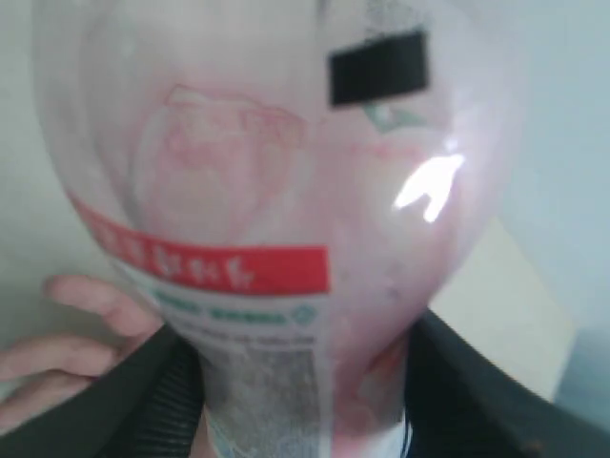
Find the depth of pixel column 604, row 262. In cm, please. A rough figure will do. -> about 51 cm
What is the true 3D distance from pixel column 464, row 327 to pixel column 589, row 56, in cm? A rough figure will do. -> about 33 cm
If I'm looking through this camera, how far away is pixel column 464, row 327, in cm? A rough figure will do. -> about 53 cm
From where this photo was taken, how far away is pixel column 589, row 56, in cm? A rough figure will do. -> about 30 cm
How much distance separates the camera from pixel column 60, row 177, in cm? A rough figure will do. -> about 28 cm
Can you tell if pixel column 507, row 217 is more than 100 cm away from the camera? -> no
